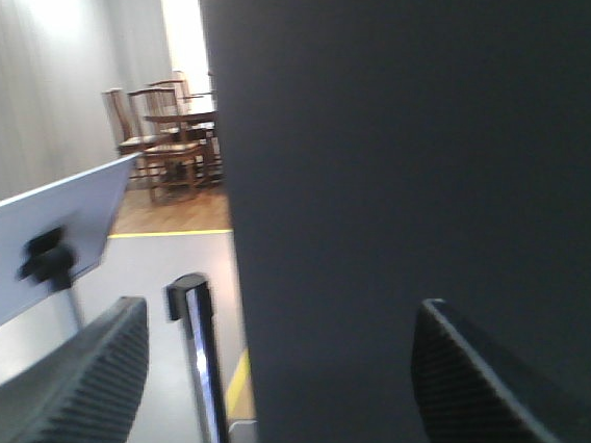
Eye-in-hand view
1. What's the depth to the point at (x=463, y=239)? Report lengths in metres. No need to be exact.
0.40
2. Is the tilted grey panel at (x=4, y=270) nearer to the camera than the point at (x=525, y=257), or the other way round?
point at (x=525, y=257)
3. Compute the depth of the point at (x=83, y=427) in camera coordinates. Report lengths in metres. No need to be exact.
0.08
4. Check whether the distance from the camera to the point at (x=250, y=266) is below 0.2 m. True or false?
False.
5. depth from camera for the point at (x=382, y=350)
Report lengths in metres. No need to be exact.
0.41
6. What's the z-distance of the point at (x=224, y=137) from the camera? Report lengths in metres. No need to be exact.
0.46
